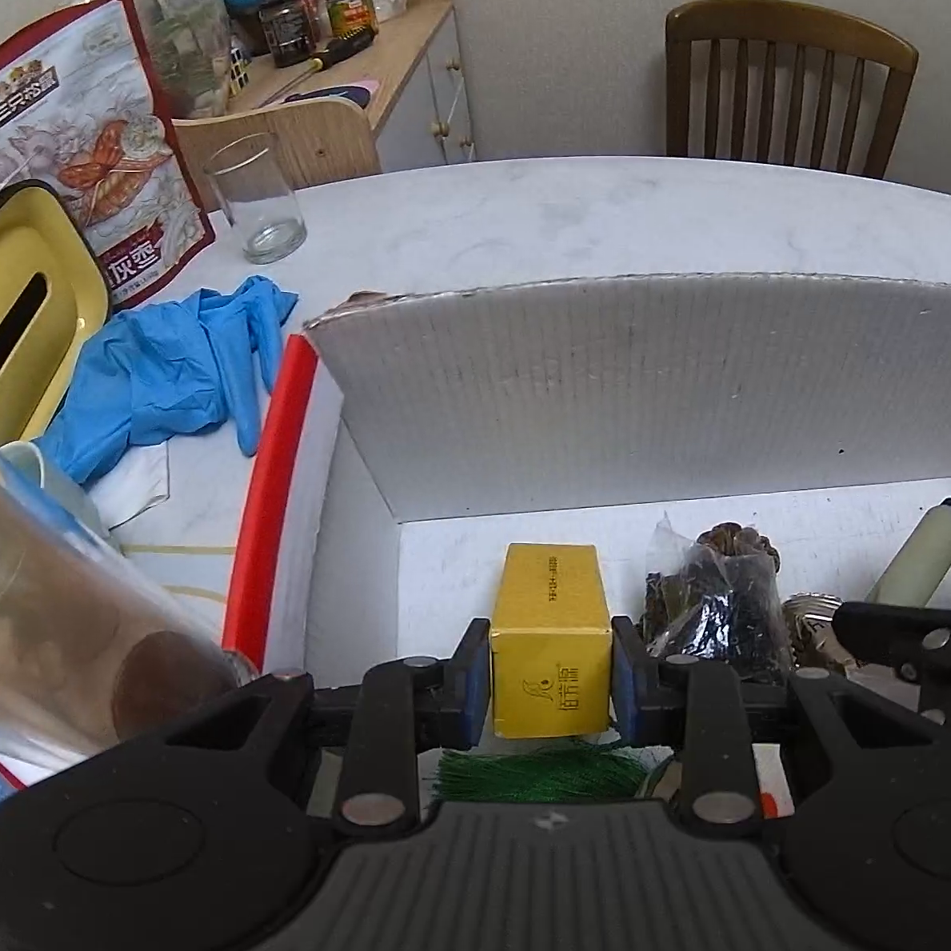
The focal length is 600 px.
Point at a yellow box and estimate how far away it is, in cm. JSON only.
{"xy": [551, 644], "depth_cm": 13.1}
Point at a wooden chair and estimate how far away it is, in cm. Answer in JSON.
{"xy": [792, 26], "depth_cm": 69.1}
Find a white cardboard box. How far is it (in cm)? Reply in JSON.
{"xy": [683, 404], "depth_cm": 19.3}
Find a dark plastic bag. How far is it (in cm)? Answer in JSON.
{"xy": [716, 605], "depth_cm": 18.1}
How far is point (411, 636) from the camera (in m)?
0.22
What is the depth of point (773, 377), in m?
0.18
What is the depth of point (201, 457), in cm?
27.1
